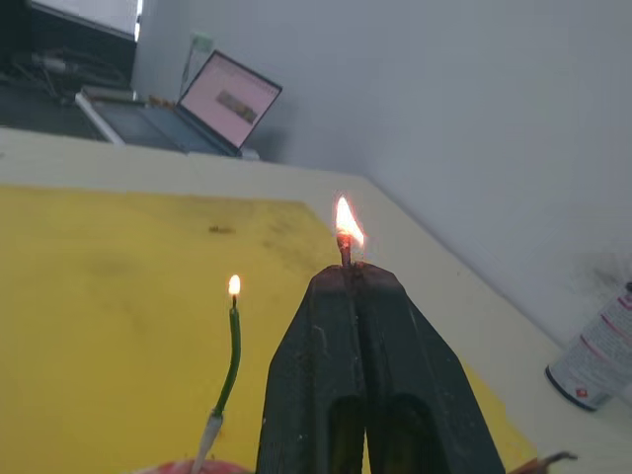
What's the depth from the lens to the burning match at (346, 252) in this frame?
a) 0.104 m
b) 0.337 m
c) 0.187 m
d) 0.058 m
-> a) 0.104 m
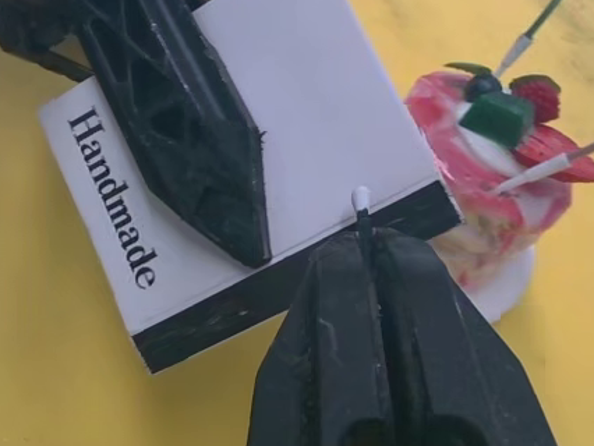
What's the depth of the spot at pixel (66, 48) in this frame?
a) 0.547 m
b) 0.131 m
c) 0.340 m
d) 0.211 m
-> b) 0.131 m
